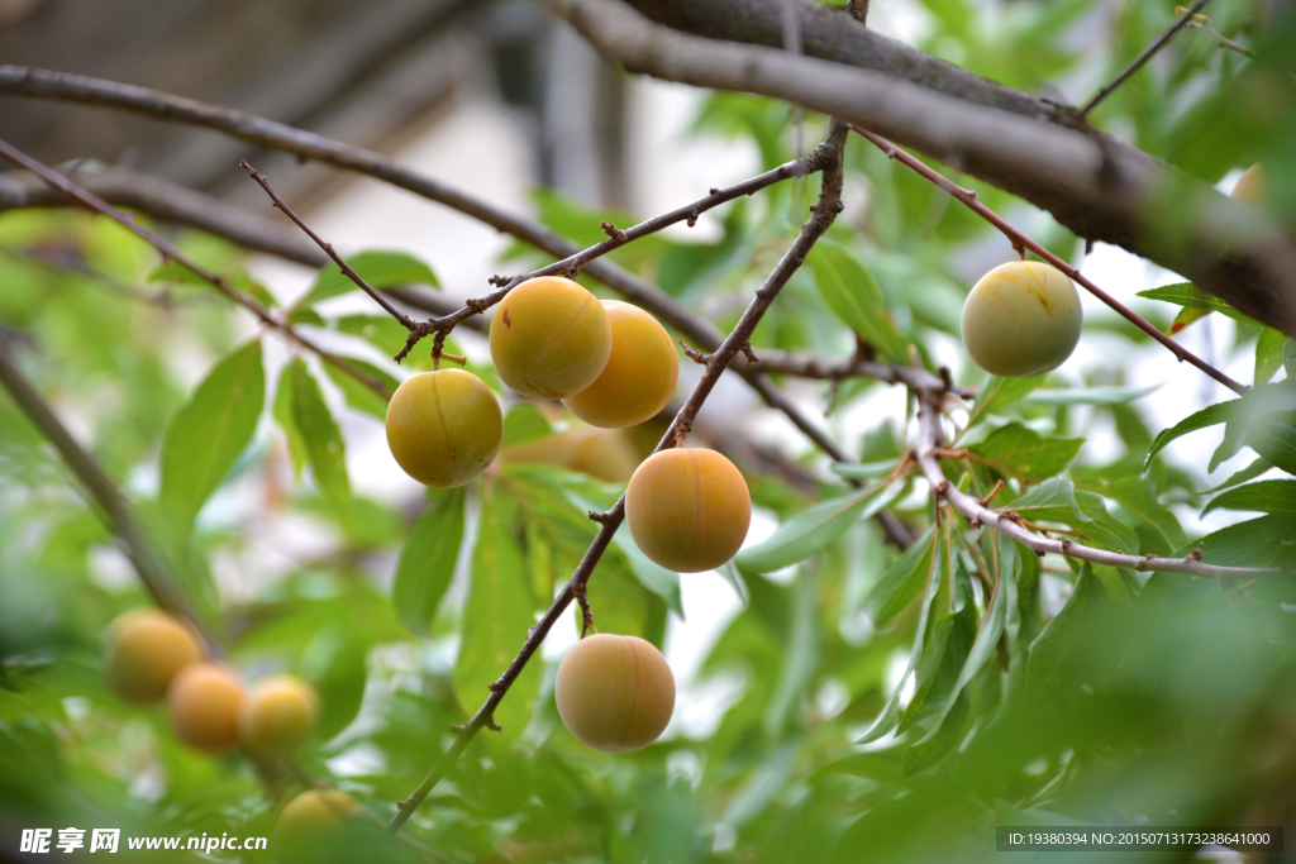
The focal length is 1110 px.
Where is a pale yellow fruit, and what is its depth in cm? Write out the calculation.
Location: (689, 509)
Edge pixels: (638, 468), (738, 549)
Apparent span = √((738 - 638)² + (549 - 468)²) = 129 px
True span ≈ 3.2 cm
Depth = focal length · true span / apparent span = 1110 · 3.2 / 129 = 27.5 cm
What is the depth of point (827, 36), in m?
0.300
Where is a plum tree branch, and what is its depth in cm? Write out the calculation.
Location: (667, 439)
Edge pixels: (392, 833), (844, 128)
Apparent span = √((844 - 392)² + (833 - 128)²) = 837 px
True span ≈ 20.9 cm
Depth = focal length · true span / apparent span = 1110 · 20.9 / 837 = 27.7 cm
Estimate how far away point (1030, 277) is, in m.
0.304
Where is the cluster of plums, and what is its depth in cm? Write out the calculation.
Location: (658, 490)
Edge pixels: (519, 287), (670, 715)
Apparent span = √((670 - 519)² + (715 - 287)²) = 454 px
True span ≈ 11.3 cm
Depth = focal length · true span / apparent span = 1110 · 11.3 / 454 = 27.6 cm
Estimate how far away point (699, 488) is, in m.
0.275
